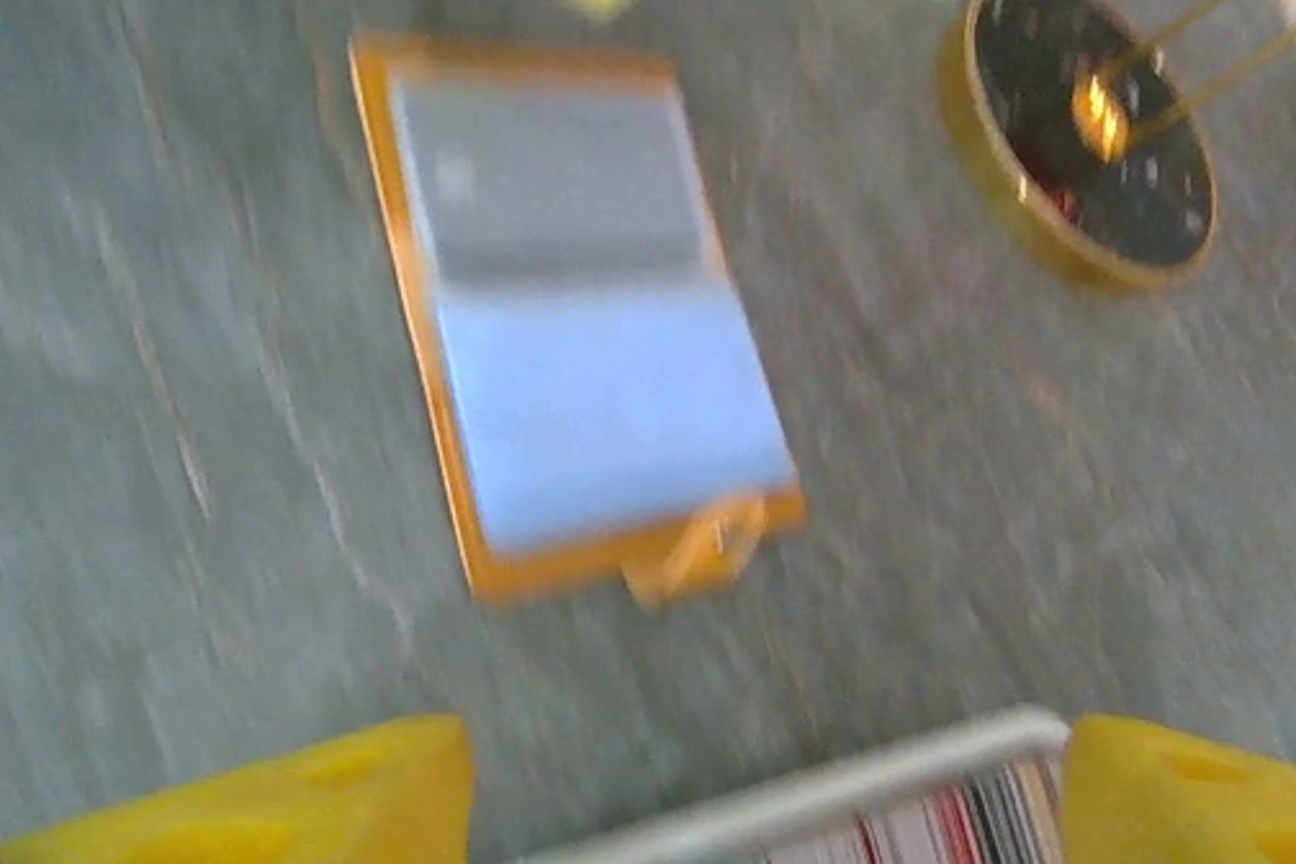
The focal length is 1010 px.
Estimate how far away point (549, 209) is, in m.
0.29
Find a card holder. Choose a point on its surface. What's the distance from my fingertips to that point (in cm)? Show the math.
Where the fingertips would meet: at (772, 763), depth ≈ 9.3 cm
Card holder: at (608, 425), depth ≈ 27.9 cm
Ahead = object depth - fingertip depth = 27.9 - 9.3 = 18.6 cm
Right of the fingertips ≈ -4.5 cm
Down from the fingertips ≈ -2.4 cm
Straight-line distance = √(ahead² + right² + down²) = √(18.6² + (-4.5)² + (-2.4)²) = 19.3 cm
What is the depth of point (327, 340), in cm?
25.5
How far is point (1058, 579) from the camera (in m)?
0.36
